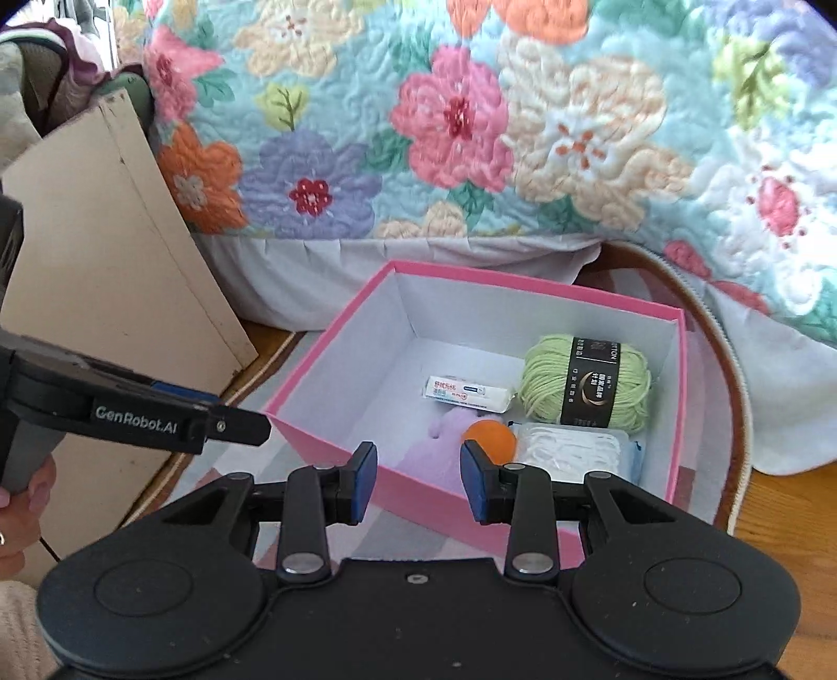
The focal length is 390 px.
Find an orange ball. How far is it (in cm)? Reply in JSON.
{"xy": [492, 435], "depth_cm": 29.1}
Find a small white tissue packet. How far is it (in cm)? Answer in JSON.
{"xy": [443, 388], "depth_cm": 35.3}
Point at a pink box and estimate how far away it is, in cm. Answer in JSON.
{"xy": [419, 322], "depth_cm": 44.0}
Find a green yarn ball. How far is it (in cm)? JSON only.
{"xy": [547, 360], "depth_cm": 30.7}
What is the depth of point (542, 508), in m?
0.075
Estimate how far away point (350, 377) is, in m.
0.371
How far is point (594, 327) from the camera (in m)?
0.323
